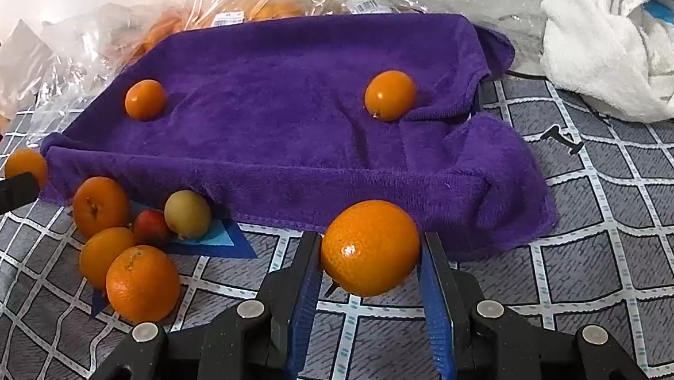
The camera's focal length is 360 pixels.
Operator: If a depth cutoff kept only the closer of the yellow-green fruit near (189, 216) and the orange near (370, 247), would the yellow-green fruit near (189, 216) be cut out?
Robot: yes
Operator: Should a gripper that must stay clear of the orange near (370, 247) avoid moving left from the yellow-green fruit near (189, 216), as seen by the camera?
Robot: no
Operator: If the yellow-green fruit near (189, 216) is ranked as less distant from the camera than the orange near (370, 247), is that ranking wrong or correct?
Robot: wrong
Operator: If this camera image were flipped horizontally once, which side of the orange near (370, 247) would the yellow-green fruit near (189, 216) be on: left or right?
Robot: right
